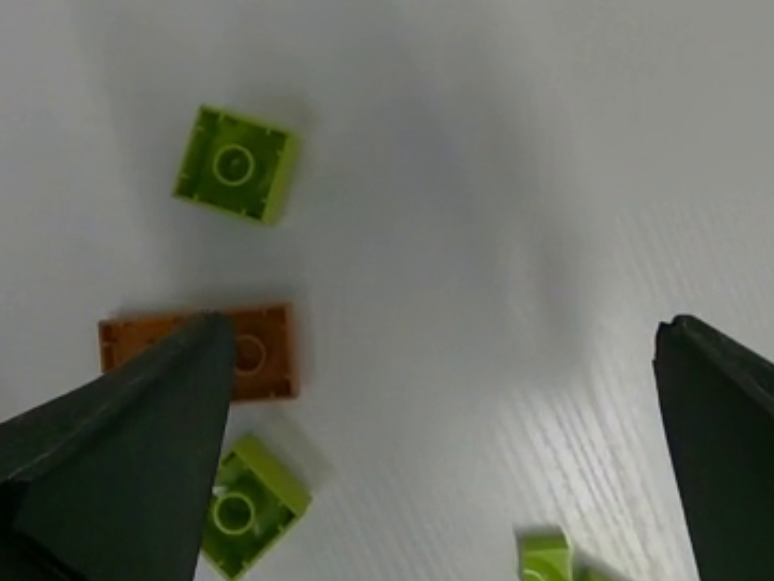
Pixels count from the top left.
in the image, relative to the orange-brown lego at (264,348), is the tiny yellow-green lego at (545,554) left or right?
right
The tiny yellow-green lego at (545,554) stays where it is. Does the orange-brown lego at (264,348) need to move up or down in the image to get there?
down
